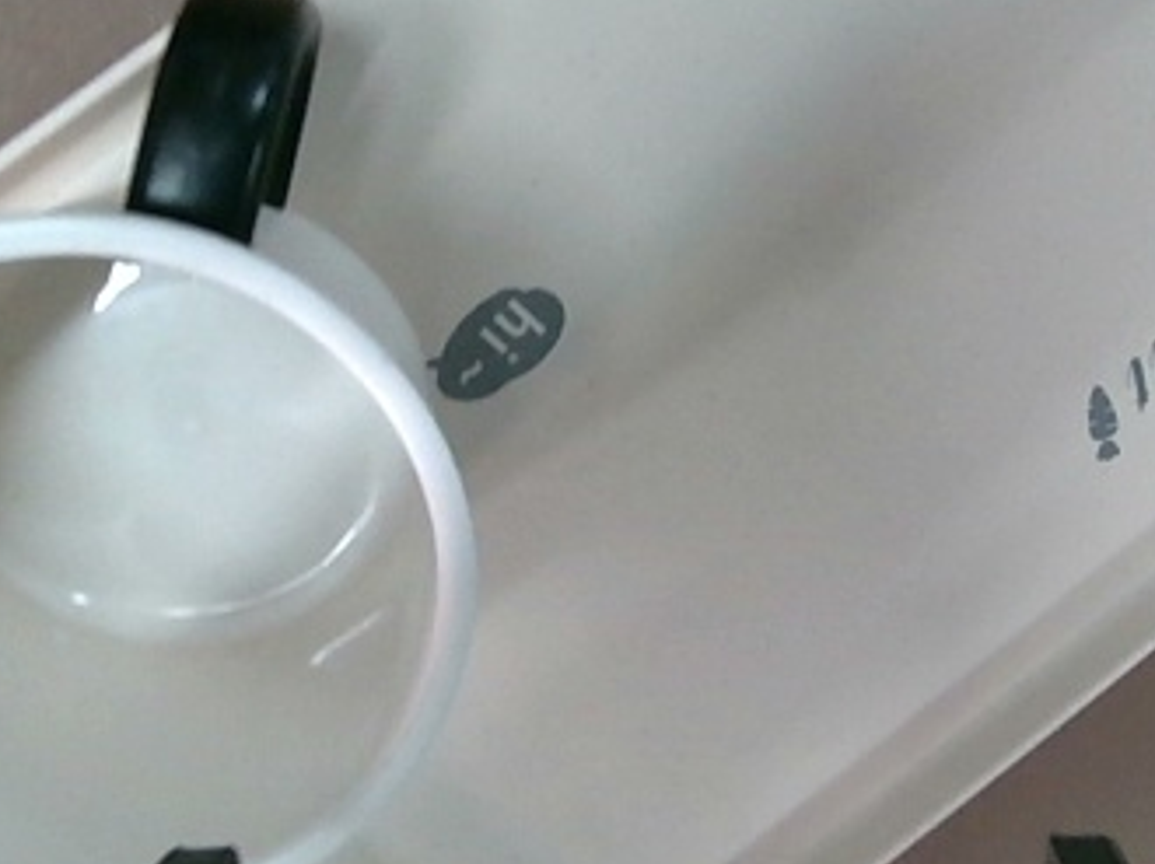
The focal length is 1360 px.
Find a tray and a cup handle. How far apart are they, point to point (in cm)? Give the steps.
Tray: pixel (925, 47), depth ~ 27.2 cm
Cup handle: pixel (225, 106), depth ~ 17.2 cm
Offset in the image plane ~ 10.7 cm
Depth offset = 27.2 - 17.2 = 10.0 cm
Total distance = sqrt(offset in the image plane**2 + depth offset**2) = sqrt(10.7**2 + 10.0**2) = 14.6 cm
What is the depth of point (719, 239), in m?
0.271
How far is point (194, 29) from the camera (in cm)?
17.4
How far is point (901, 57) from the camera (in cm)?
27.2
